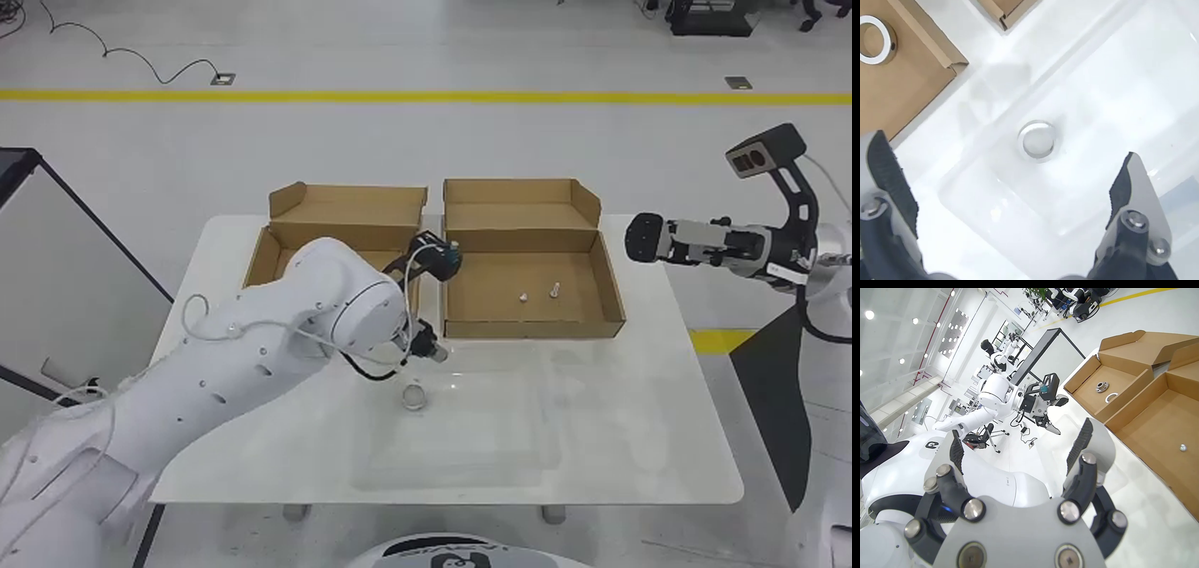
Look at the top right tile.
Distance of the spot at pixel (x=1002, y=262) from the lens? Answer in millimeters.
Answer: It's 343 millimeters away.
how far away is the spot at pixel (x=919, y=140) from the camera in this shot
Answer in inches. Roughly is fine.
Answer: 11 inches from the camera.
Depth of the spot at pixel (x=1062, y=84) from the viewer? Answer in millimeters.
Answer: It's 267 millimeters away.
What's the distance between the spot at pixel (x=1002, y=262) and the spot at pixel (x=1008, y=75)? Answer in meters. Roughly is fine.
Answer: About 0.27 meters, straight-line.
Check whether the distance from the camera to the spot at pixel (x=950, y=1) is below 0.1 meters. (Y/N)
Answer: N
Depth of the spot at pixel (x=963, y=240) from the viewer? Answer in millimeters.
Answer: 328 millimeters or so.
